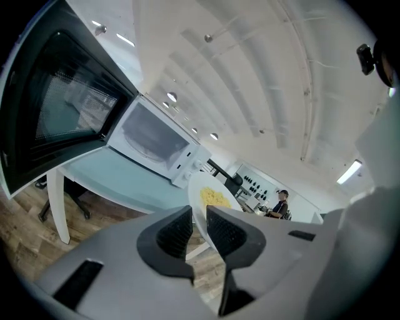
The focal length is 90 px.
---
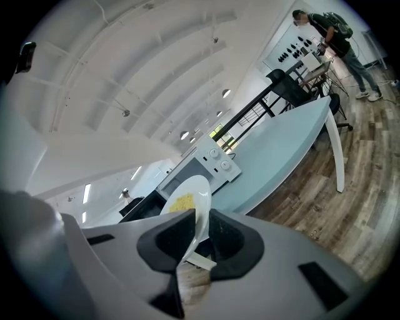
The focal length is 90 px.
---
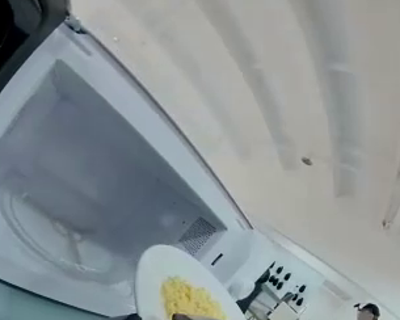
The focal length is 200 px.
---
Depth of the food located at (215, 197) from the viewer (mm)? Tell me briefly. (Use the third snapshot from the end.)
Maybe 153 millimeters.
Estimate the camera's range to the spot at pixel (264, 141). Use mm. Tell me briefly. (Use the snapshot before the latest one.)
Around 522 millimeters.
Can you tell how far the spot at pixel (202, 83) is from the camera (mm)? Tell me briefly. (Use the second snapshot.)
I'd say 3764 millimeters.
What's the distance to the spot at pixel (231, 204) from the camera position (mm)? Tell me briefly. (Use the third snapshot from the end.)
Roughly 163 millimeters from the viewpoint.
